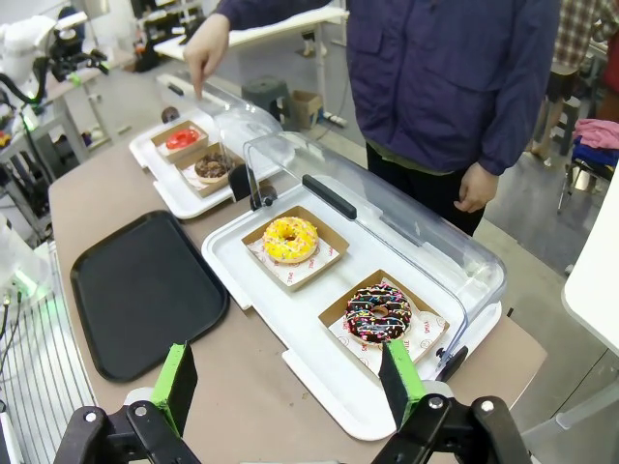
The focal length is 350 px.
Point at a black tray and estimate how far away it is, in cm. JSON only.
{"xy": [149, 295], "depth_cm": 57.8}
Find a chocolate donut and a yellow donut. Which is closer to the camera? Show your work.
Chocolate donut: pixel (372, 328), depth ≈ 46.1 cm
Yellow donut: pixel (291, 237), depth ≈ 58.3 cm
Comparison: 46.1 < 58.3
Closer: chocolate donut
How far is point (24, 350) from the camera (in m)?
0.55
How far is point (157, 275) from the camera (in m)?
0.61
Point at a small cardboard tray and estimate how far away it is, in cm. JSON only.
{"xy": [332, 248], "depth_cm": 58.9}
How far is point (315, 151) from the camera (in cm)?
54.9
